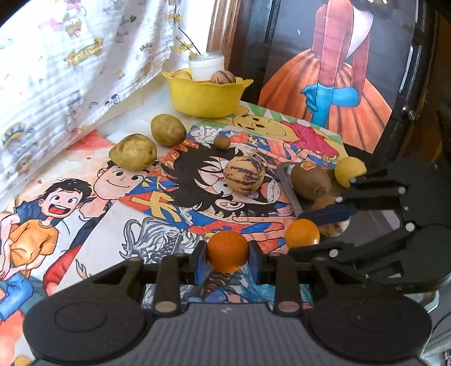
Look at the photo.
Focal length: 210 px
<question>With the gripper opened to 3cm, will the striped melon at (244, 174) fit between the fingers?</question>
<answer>no</answer>
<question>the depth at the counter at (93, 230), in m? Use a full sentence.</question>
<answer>The distance from the camera to the counter at (93, 230) is 0.178m.</answer>
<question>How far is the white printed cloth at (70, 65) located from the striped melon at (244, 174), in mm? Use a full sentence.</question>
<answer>The striped melon at (244, 174) lies at a distance from the white printed cloth at (70, 65) of about 266mm.</answer>
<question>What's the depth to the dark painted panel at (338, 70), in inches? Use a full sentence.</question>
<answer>The estimated depth of the dark painted panel at (338, 70) from the camera is 24.7in.</answer>
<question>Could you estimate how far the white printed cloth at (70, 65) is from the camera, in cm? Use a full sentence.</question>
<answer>The distance from the camera to the white printed cloth at (70, 65) is 16.4cm.</answer>
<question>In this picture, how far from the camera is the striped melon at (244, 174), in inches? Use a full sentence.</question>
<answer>The distance from the camera to the striped melon at (244, 174) is 9.7in.</answer>
